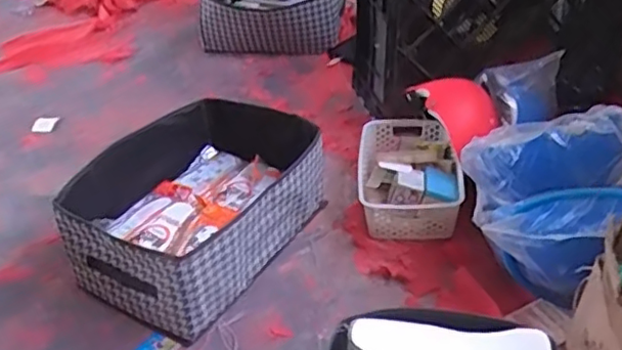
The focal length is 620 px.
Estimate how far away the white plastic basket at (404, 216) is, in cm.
124.5
